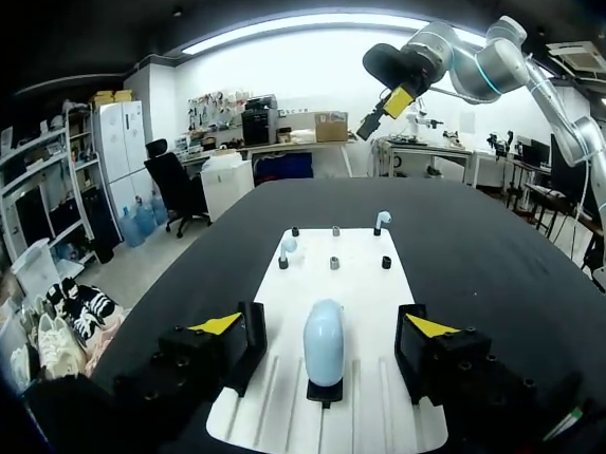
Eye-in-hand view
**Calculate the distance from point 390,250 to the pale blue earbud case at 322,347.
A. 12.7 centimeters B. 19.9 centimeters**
B. 19.9 centimeters

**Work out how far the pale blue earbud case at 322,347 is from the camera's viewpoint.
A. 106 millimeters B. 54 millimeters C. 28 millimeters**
A. 106 millimeters

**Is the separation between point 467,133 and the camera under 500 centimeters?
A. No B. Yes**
B. Yes

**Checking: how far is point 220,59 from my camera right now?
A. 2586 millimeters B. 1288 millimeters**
A. 2586 millimeters

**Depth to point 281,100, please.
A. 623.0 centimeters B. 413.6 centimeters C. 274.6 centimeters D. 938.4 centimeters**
C. 274.6 centimeters

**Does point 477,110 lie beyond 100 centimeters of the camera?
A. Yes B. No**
A. Yes

